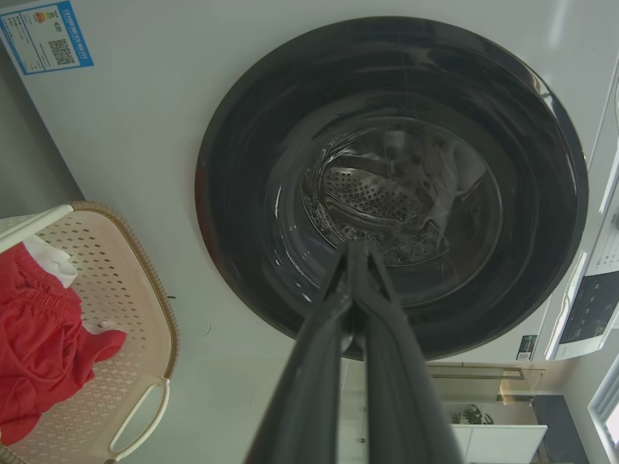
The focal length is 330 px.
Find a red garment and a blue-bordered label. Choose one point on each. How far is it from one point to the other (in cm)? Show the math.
Red garment: pixel (17, 351), depth ≈ 35.1 cm
Blue-bordered label: pixel (42, 31), depth ≈ 35.3 cm
Difference in the image plane ≈ 36.7 cm
Depth difference = 35.3 - 35.1 = 0.2 cm
Straight-line distance = √(difference in the image plane² + depth difference²) = √(36.7² + 0.2²) = 36.7 cm
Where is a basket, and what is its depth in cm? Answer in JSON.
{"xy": [72, 439], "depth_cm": 39.1}
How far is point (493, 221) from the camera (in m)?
0.428
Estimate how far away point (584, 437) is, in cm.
305.1
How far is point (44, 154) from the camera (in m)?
0.448
